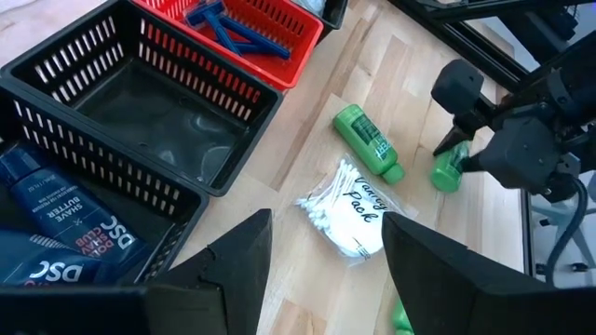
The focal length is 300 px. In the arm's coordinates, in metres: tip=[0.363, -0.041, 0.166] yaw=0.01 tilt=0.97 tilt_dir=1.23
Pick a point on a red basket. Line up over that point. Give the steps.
Red basket: at (251, 37)
Going straight down, the gripper lands at: (223, 290)
Gap right in the image ~ -0.013 m, ignoring height (the point only appears right of the landing spot because of the viewpoint)
Gap up in the image ~ 0.249 m
Image right, in the arm's axes = (cos(yaw), sin(yaw)) = (cos(0.01), sin(0.01)) = (1.000, 0.010)
Image up, in the arm's axes = (-sin(yaw), cos(yaw)) = (-0.010, 1.000)
Move = gap right * image right + gap up * image up = -0.013 * (1.000, 0.010) + 0.249 * (-0.010, 1.000) = (-0.015, 0.249) m
Goal = tip + move = (0.363, -0.041) + (-0.015, 0.249) = (0.348, 0.208) m
Distance to move = sqrt((-0.015)**2 + 0.249**2) = 0.249 m
Lined up before moving (within 0.02 m)? 0.249 >= 0.02, so no
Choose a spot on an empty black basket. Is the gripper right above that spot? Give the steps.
Empty black basket: at (168, 112)
Going straight down, the gripper lands at: (223, 290)
Gap right in the image ~ -0.072 m
Gap up in the image ~ 0.145 m
Image right, in the arm's axes = (cos(yaw), sin(yaw)) = (cos(0.01), sin(0.01)) = (1.000, 0.010)
Image up, in the arm's axes = (-sin(yaw), cos(yaw)) = (-0.010, 1.000)
Move = gap right * image right + gap up * image up = -0.072 * (1.000, 0.010) + 0.145 * (-0.010, 1.000) = (-0.073, 0.144) m
Goal = tip + move = (0.363, -0.041) + (-0.073, 0.144) = (0.290, 0.103) m
Distance to move = sqrt((-0.073)**2 + 0.144**2) = 0.161 m
Lined up (within 0.02 m)? 0.161 >= 0.02, so no
